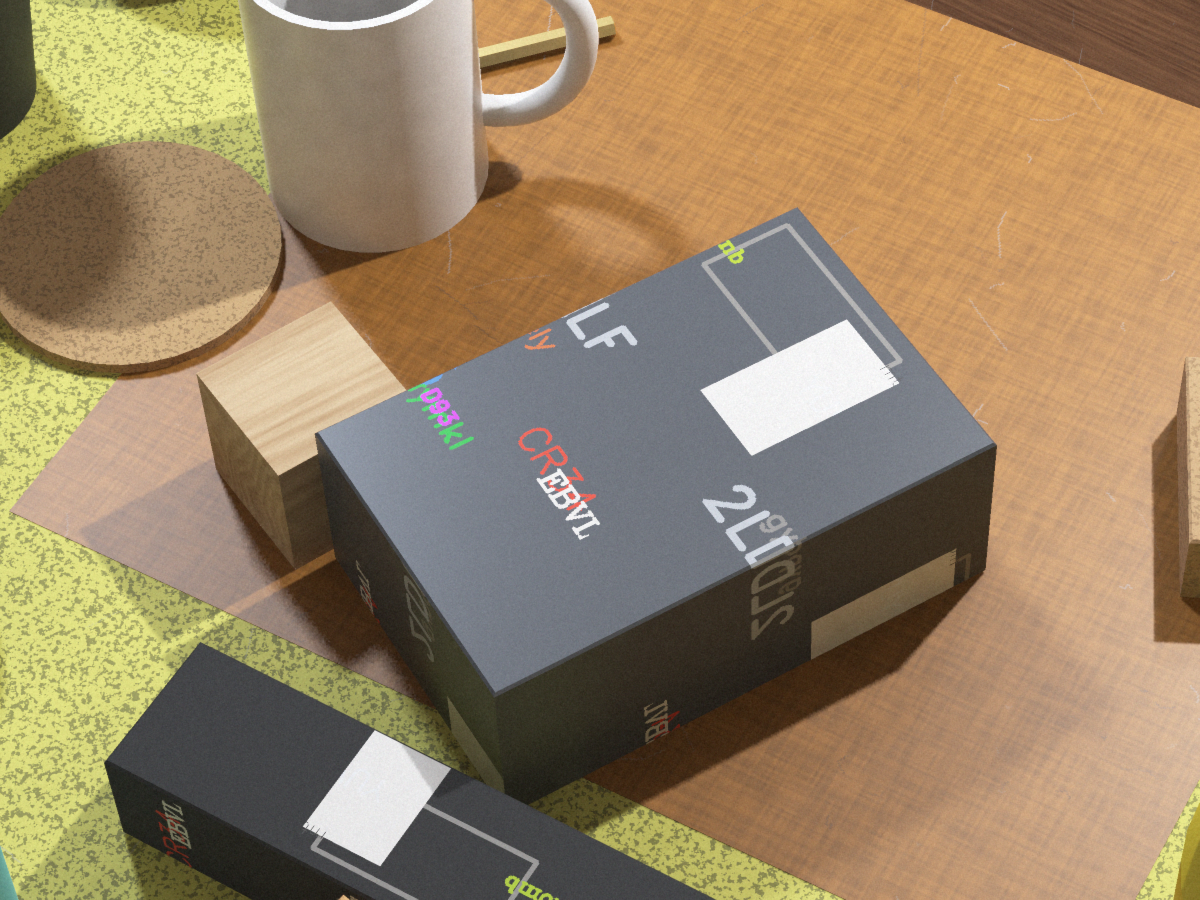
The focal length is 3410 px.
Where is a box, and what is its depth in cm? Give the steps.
Position in the image: (656, 504)
Endpoints: (388, 636), (925, 360)
Size in the image = √((925 - 388)² + (636 - 360)²) = 604 px
Actual size ≈ 16.8 cm
Depth = focal length · actual size / size in the image = 3410 · 16.8 / 604 = 94.8 cm
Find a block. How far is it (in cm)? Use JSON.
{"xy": [283, 420], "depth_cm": 95.9}
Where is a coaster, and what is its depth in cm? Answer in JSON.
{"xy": [137, 256], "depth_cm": 105.3}
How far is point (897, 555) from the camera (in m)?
0.941
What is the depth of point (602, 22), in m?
1.104
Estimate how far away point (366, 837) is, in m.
0.885
